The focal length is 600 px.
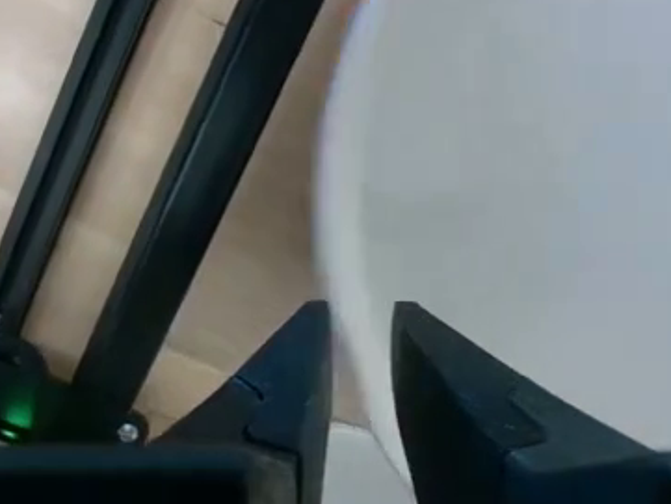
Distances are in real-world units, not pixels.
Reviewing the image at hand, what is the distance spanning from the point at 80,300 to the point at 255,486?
0.293 meters

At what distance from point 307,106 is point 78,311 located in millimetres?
155

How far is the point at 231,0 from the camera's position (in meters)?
0.273

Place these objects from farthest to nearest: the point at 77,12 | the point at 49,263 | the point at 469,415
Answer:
1. the point at 49,263
2. the point at 77,12
3. the point at 469,415

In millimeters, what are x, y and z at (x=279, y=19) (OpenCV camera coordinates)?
(-26, -107, 271)

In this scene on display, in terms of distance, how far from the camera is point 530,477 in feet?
0.186

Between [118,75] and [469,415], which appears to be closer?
[469,415]

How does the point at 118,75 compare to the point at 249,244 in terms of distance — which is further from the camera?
the point at 249,244

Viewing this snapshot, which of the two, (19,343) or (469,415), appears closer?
(469,415)

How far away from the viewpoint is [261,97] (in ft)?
0.920

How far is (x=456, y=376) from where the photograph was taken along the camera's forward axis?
77 millimetres

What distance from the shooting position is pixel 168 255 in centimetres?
29.4

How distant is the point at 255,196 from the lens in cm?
29.9

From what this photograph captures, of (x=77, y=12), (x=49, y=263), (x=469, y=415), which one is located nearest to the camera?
(x=469, y=415)

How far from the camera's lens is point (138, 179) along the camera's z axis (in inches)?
11.41

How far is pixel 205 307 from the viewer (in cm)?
31.2

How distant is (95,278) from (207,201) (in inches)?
2.74

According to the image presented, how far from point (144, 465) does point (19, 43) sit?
291 millimetres

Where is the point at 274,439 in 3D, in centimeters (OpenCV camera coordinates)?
(-0.6, 1.9, 6.0)

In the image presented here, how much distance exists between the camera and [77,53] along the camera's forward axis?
26.7 centimetres

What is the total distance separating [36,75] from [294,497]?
0.282 meters

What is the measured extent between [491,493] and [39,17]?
0.286m

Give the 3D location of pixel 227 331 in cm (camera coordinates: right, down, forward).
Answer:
(-5.7, 4.2, 31.6)
